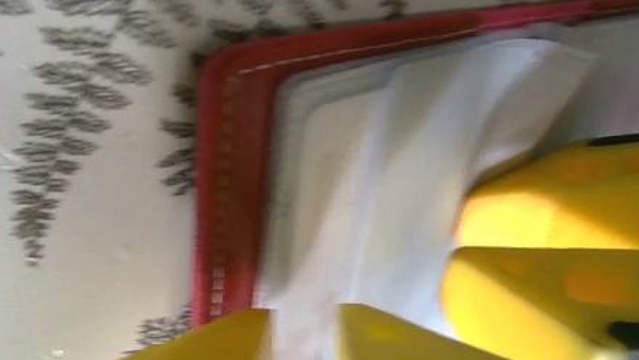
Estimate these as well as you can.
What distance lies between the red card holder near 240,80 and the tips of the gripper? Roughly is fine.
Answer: about 0.04 m
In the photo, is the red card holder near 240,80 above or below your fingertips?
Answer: above
